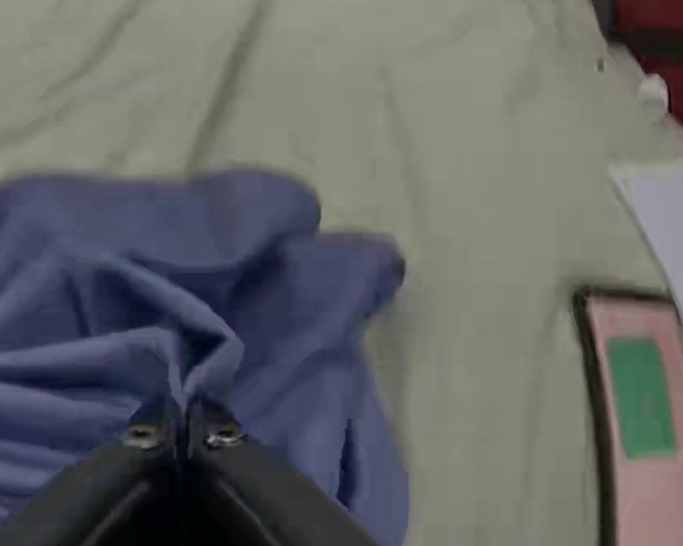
Which object has the greater depth, the spot at pixel (393, 414) or the spot at pixel (199, 41)?
The spot at pixel (199, 41).
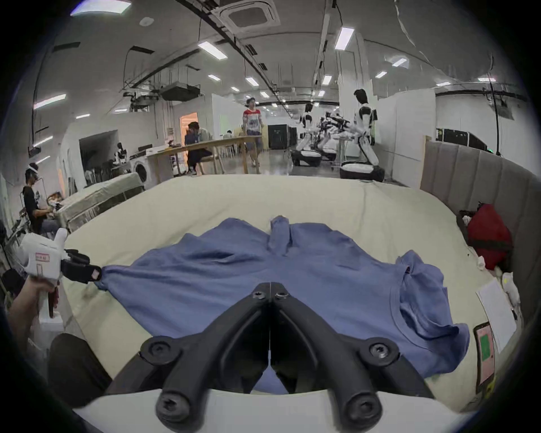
Which object has the greater depth, the spot at pixel (394, 153) or the spot at pixel (327, 132)?
The spot at pixel (327, 132).
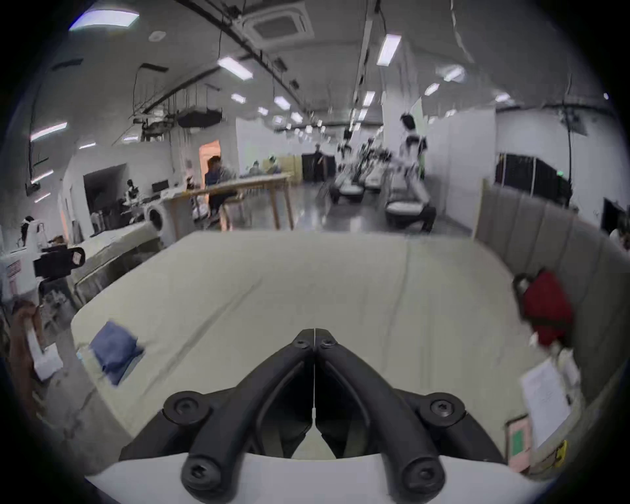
Which object has the greater depth, the spot at pixel (283, 303) or the spot at pixel (212, 278)?
The spot at pixel (212, 278).
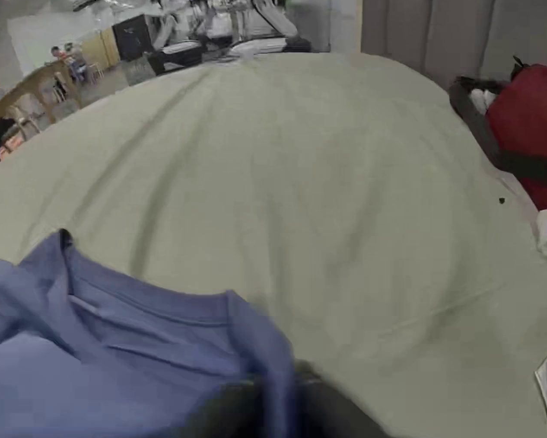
Which object has the greater depth, the spot at pixel (399, 329) or the spot at pixel (349, 155)?
The spot at pixel (349, 155).
